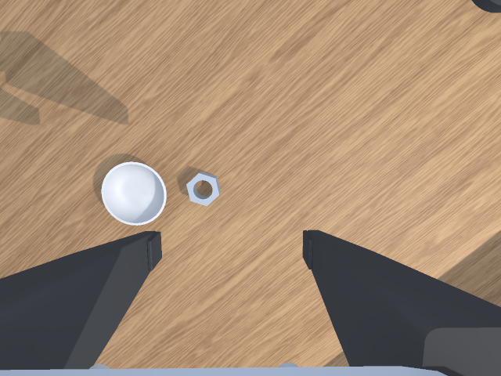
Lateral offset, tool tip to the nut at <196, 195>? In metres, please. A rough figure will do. Estimate: 0.06 m to the left.
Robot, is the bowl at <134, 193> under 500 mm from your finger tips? yes
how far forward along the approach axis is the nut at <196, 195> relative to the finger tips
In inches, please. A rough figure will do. Looks like 8 in.
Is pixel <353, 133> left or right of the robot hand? The answer is right.
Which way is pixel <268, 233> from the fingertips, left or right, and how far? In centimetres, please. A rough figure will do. Probably 4 cm to the right.
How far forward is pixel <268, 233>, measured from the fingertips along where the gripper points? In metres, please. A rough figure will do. Still 0.22 m.
